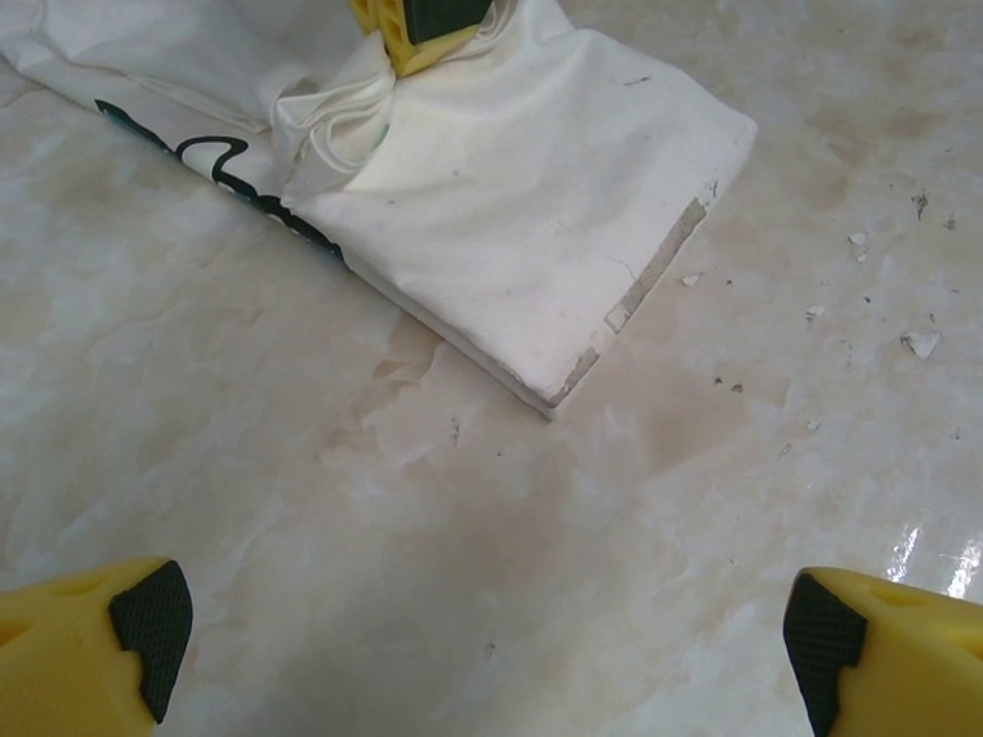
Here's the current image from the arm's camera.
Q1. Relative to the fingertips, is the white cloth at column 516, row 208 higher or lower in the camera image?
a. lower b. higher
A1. b

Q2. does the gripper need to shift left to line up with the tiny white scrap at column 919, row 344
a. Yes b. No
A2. b

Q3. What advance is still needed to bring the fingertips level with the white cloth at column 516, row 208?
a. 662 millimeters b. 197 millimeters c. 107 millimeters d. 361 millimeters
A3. b

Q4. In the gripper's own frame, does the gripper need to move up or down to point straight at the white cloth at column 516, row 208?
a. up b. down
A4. a

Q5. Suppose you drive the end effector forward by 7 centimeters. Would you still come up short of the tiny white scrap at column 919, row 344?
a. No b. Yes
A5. b

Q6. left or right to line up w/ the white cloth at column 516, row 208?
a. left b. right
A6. b

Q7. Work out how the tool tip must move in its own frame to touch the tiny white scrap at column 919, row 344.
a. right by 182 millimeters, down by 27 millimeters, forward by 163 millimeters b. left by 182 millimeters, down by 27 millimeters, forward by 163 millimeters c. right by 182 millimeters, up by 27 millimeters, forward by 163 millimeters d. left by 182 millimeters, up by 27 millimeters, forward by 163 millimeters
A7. a

